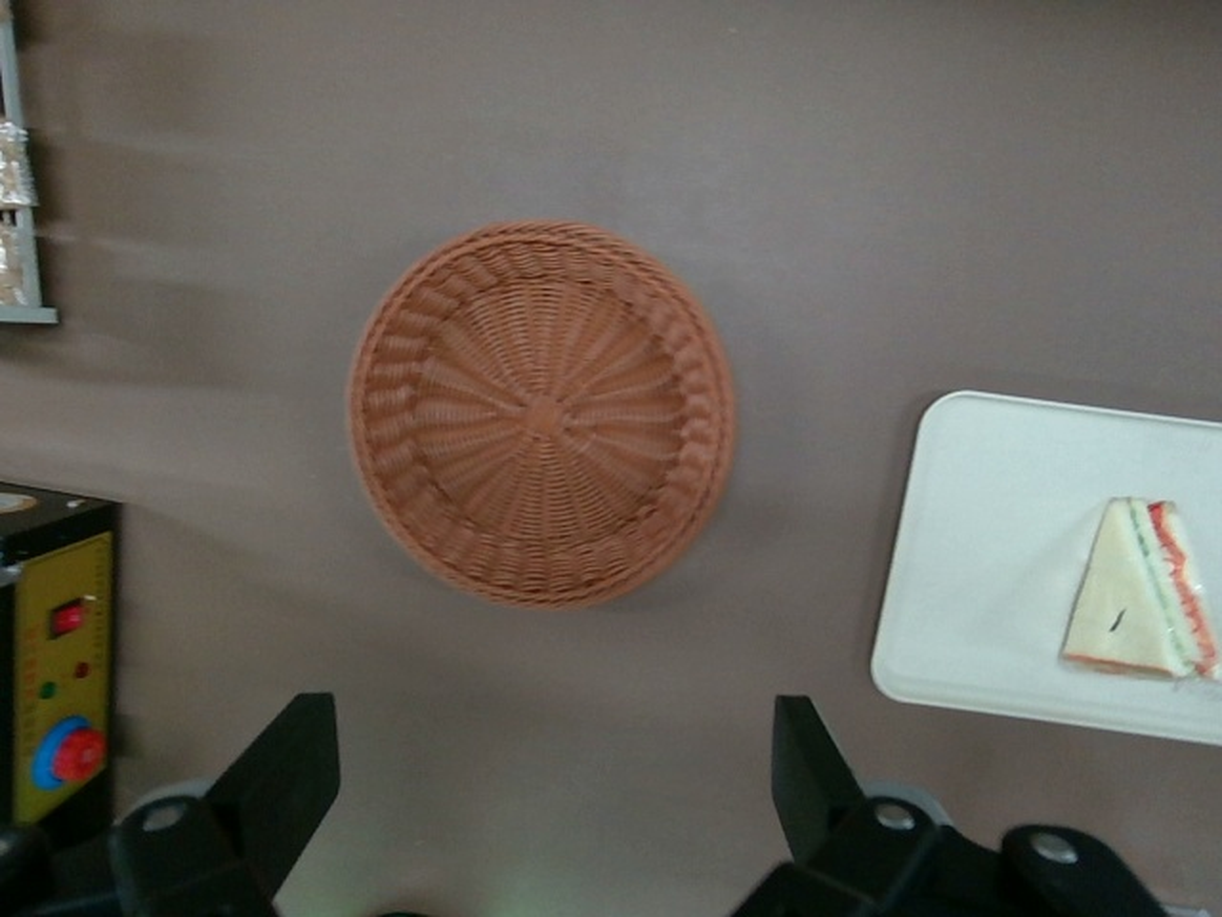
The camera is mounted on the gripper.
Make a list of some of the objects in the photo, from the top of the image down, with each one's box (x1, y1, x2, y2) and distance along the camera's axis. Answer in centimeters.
- brown wicker basket: [349, 222, 733, 609], 59.3 cm
- white tray: [873, 392, 1222, 745], 59.6 cm
- yellow black control box: [0, 483, 118, 844], 57.3 cm

